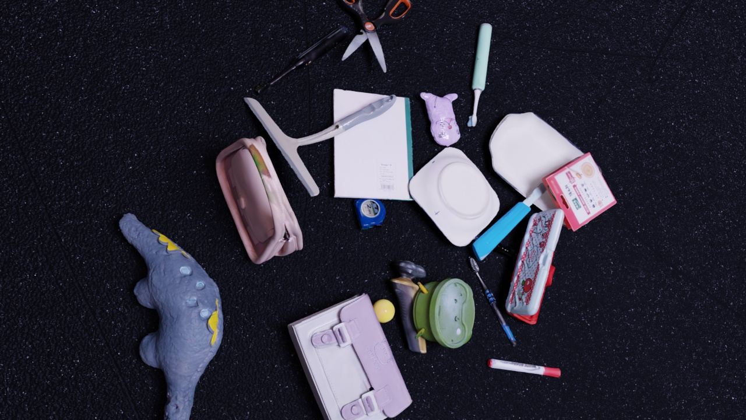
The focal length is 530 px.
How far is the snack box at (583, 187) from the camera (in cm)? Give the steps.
Edge pixels: (565, 164), (594, 218)
Physical span across the line of sight ≈ 11.7 cm
Span in pixels = √((594 - 565)² + (218 - 164)²) = 61 px
Distance from the camera = focal length · physical span / span in pixels = 530 · 11.7 / 61 = 101.7 cm
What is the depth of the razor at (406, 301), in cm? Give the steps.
Edge pixels: (409, 261), (410, 350)
Physical span across the line of sight ≈ 15.7 cm
Span in pixels = √((410 - 409)² + (350 - 261)²) = 89 px
Distance from the camera = focal length · physical span / span in pixels = 530 · 15.7 / 89 = 93.5 cm
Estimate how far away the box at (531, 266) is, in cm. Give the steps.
Edge pixels: (551, 209), (521, 320)
Physical span across the line of sight ≈ 21.0 cm
Span in pixels = √((551 - 521)² + (320 - 209)²) = 115 px
Distance from the camera = focal length · physical span / span in pixels = 530 · 21.0 / 115 = 96.8 cm
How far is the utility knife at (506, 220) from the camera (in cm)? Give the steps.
Edge pixels: (543, 184), (474, 254)
Physical span across the line of sight ≈ 18.5 cm
Span in pixels = √((543 - 474)² + (254 - 184)²) = 98 px
Distance from the camera = focal length · physical span / span in pixels = 530 · 18.5 / 98 = 100.1 cm
